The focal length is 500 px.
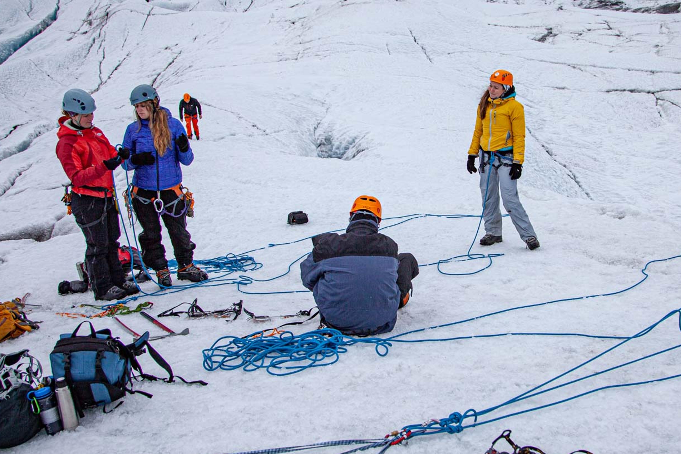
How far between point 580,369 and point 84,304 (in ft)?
15.0

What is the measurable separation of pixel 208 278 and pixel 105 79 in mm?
14909

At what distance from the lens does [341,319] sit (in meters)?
3.98

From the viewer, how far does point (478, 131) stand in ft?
19.5

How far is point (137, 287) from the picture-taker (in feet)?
18.2

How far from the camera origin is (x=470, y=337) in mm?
3905

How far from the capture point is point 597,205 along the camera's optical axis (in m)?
7.13

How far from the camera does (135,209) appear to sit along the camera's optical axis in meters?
5.69

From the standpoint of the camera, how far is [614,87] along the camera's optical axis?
1191cm

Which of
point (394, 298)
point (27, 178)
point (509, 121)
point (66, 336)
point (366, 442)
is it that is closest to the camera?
point (366, 442)

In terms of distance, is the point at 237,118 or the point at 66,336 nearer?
the point at 66,336

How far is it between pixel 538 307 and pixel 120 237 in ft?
18.5

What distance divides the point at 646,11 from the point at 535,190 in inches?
713

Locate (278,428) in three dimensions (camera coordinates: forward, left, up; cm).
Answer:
(294, 34, -116)

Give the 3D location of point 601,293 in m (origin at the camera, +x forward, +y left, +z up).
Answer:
(4.51, -2.52, -0.64)

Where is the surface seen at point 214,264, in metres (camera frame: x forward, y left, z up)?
(6.23, 1.45, -0.45)

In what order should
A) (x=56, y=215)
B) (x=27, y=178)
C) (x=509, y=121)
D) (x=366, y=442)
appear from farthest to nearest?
(x=27, y=178) > (x=56, y=215) > (x=509, y=121) > (x=366, y=442)

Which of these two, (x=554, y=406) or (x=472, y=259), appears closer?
(x=554, y=406)

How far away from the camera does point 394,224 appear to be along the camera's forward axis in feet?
23.7

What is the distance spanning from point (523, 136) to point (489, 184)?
71 cm

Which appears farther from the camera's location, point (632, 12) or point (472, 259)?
point (632, 12)

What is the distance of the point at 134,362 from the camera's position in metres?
3.42

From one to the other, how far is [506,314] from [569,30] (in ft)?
52.9
